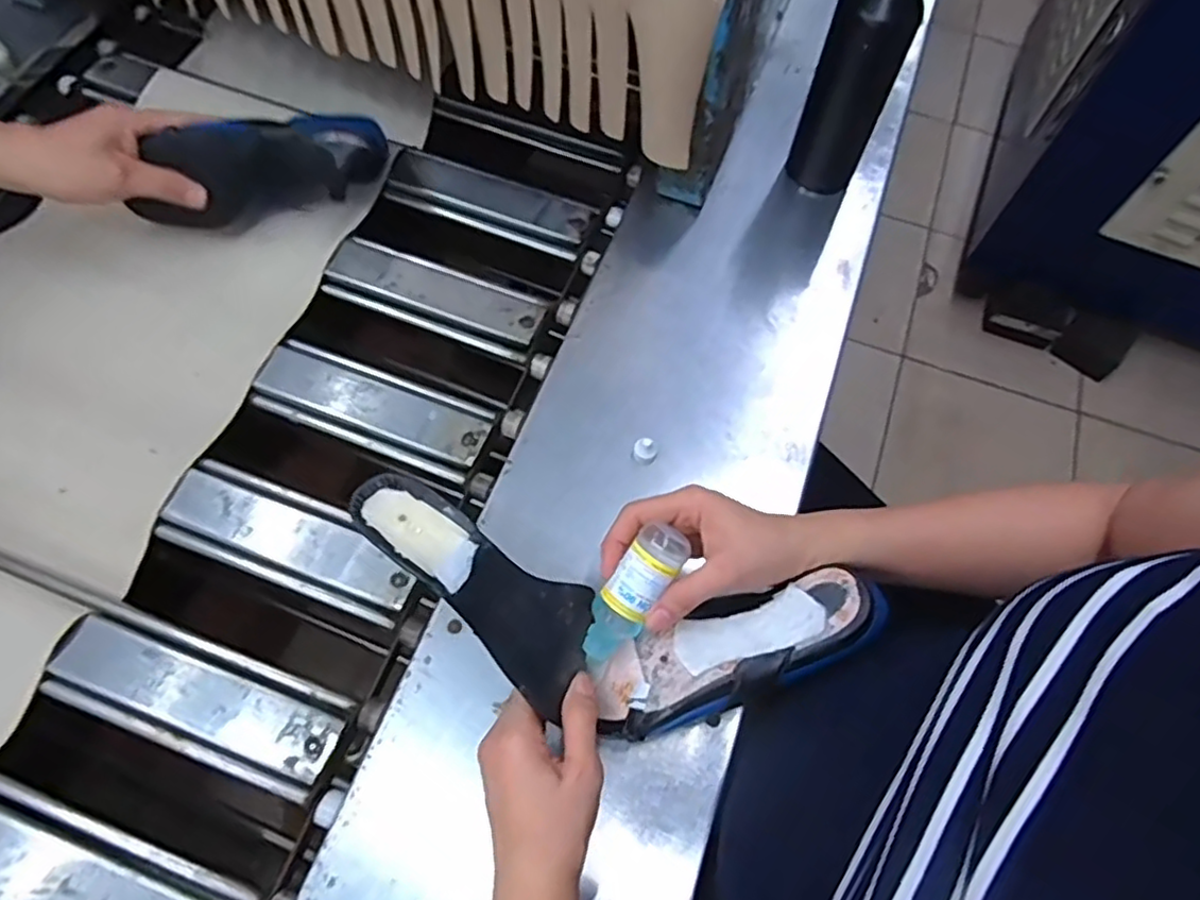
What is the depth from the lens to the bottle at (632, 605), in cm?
42.2
